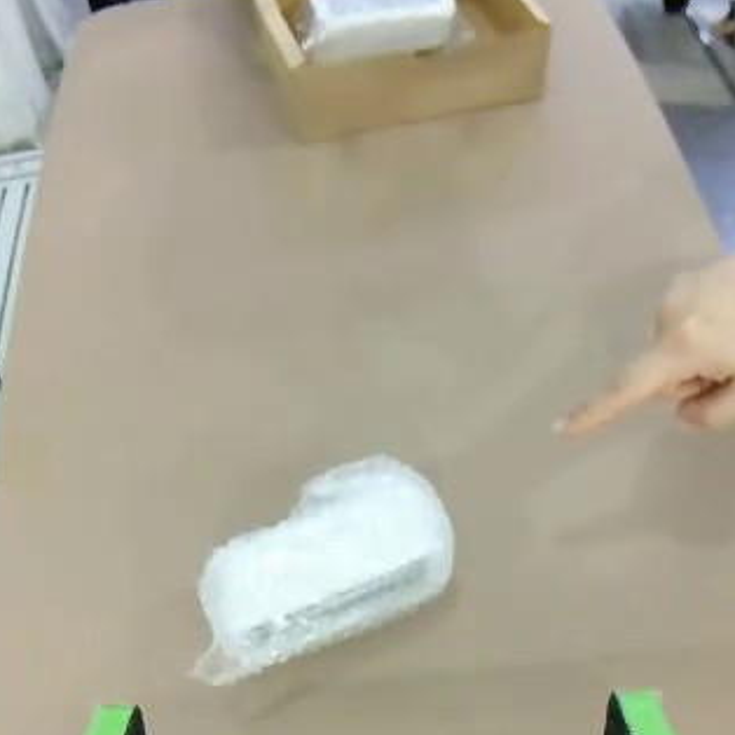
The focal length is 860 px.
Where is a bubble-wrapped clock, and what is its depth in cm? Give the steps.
Location: (328, 565)
Opposite edges: (201, 607), (446, 513)
Apparent size = √((446 - 201)² + (607 - 513)²) = 262 px
Physical size ≈ 14.9 cm
Distance = focal length × physical size / apparent size = 860 × 14.9 / 262 = 48.9 cm
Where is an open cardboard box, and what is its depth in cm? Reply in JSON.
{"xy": [481, 69], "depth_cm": 70.3}
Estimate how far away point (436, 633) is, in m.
0.531
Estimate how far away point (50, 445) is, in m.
0.600
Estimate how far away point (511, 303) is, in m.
0.644
